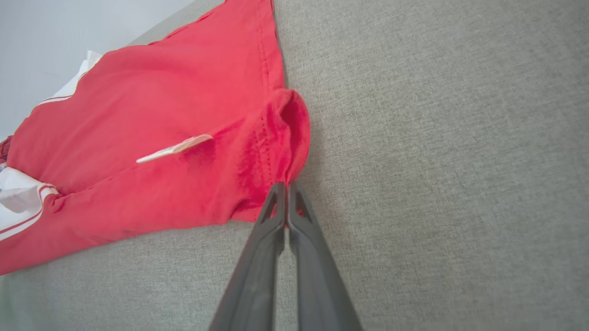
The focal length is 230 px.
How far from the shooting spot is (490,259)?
0.09 meters

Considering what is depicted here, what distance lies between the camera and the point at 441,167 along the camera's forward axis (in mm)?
108

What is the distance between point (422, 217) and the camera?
107 mm

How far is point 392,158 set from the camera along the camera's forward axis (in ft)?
0.39

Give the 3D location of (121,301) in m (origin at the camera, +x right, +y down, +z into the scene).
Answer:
(-0.134, 0.090, 0.167)

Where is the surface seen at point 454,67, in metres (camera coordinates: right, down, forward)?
(0.088, -0.065, 0.121)

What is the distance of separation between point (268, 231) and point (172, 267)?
0.373 ft

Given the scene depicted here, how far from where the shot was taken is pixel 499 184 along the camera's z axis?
0.10 metres

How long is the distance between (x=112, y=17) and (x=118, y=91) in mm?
456

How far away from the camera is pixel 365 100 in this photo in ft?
0.44

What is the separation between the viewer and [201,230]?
15.4 cm

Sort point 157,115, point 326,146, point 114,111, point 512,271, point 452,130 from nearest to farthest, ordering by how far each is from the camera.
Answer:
1. point 512,271
2. point 452,130
3. point 326,146
4. point 157,115
5. point 114,111

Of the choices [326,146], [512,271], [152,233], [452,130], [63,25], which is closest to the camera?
[512,271]

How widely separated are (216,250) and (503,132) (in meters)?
0.17

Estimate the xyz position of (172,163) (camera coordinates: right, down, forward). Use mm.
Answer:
(-98, -17, 176)

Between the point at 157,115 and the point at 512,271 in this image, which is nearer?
the point at 512,271

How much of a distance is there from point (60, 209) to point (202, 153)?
0.585 ft

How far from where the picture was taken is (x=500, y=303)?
0.09 metres

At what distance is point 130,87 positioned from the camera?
23.4 centimetres

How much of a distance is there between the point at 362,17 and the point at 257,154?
0.13 meters

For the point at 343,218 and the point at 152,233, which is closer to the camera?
the point at 343,218

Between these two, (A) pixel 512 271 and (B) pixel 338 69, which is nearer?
(A) pixel 512 271

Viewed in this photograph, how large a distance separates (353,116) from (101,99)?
0.29 metres
